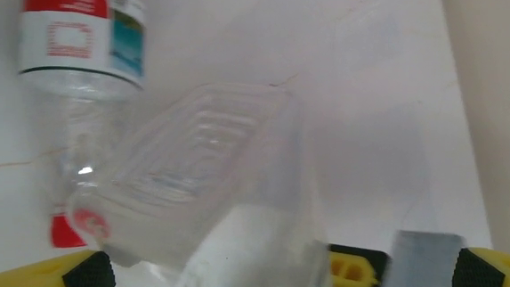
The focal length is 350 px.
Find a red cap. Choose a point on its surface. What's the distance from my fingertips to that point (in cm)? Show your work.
Where the fingertips would meet: pixel (280, 266), depth ≈ 9.4 cm
Red cap: pixel (65, 232), depth ≈ 20.0 cm
Ahead = object depth - fingertip depth = 20.0 - 9.4 = 10.6 cm
Right of the fingertips ≈ -12.2 cm
Down from the fingertips ≈ 2.1 cm
Total distance = sqrt(ahead^2 + right^2 + down^2) = sqrt(10.6^2 + (-12.2)^2 + 2.1^2) = 16.3 cm
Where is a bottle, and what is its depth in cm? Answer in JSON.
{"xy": [77, 20], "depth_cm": 20.6}
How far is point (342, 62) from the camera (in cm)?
44.3
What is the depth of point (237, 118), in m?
0.330
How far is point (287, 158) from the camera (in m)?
0.358
